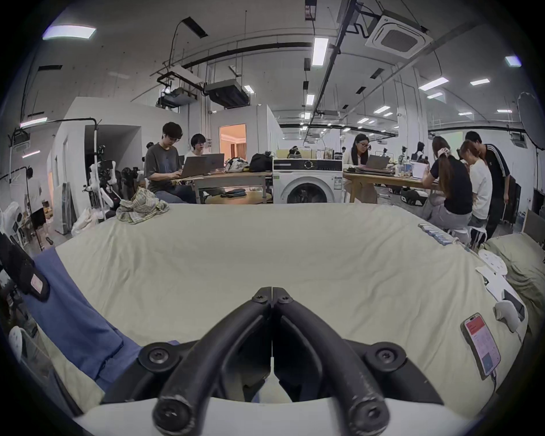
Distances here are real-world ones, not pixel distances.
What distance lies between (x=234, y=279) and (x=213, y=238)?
0.245m

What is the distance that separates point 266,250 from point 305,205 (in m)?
0.552

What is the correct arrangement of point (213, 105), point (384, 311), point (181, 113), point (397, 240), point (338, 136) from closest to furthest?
point (384, 311) < point (397, 240) < point (181, 113) < point (213, 105) < point (338, 136)

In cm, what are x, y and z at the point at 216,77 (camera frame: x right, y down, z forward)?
(-214.4, -537.1, 449.9)

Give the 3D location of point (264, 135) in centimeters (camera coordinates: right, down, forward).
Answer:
(-28.4, -309.7, 567.7)

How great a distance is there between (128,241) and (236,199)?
1398 mm

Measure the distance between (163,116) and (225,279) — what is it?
621.4 centimetres

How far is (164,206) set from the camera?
2.848 ft

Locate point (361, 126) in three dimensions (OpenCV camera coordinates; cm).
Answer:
(446.0, -456.8, 657.3)

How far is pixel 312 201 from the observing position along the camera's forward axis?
1.389 metres

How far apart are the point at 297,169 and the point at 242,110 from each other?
5.684m

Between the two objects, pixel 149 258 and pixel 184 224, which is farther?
pixel 184 224

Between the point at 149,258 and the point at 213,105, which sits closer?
the point at 149,258

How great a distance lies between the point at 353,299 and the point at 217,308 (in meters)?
0.261

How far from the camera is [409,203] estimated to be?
2.953m

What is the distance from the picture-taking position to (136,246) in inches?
18.09

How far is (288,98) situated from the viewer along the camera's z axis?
6.491m

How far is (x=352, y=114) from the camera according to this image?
6531 mm

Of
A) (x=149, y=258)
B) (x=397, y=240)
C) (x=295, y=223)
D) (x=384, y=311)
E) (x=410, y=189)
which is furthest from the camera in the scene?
(x=410, y=189)

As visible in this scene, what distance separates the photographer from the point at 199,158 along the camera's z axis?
1430 mm

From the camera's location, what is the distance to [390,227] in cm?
58.7

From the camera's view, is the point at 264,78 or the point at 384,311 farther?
the point at 264,78

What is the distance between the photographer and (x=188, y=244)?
0.501 metres
